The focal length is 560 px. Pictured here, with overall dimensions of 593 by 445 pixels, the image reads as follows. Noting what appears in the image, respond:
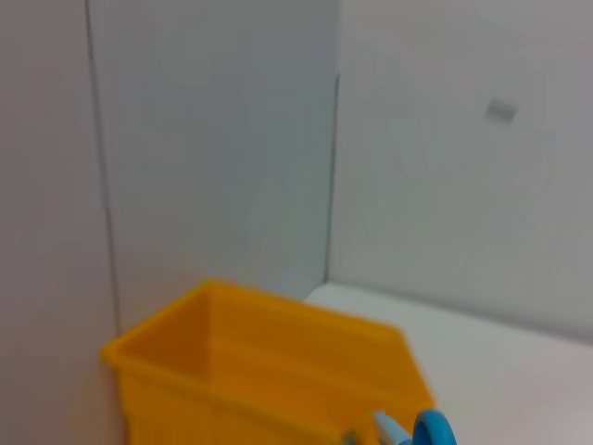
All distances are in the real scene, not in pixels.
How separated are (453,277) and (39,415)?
1.701ft

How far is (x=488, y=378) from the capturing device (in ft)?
1.953

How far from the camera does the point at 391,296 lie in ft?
2.508

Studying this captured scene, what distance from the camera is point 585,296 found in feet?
2.190

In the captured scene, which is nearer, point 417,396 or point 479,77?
point 417,396

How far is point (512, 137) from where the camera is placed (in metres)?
0.643

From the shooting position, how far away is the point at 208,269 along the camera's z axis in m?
0.520

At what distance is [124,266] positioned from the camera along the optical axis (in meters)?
0.415

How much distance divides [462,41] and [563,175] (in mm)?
187

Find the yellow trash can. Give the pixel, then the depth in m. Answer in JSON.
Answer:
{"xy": [259, 372], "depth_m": 0.513}

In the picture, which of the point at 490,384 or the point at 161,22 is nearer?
the point at 161,22

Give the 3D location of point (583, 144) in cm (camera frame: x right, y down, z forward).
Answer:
(31.7, -8.8, 61.6)

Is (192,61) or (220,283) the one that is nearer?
(192,61)

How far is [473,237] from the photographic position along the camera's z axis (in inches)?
27.47

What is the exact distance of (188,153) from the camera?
460 millimetres

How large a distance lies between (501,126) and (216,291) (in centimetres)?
37.6

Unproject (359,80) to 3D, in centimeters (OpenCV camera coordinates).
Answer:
(8.5, -17.7, 69.2)

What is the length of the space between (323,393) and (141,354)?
0.160 m
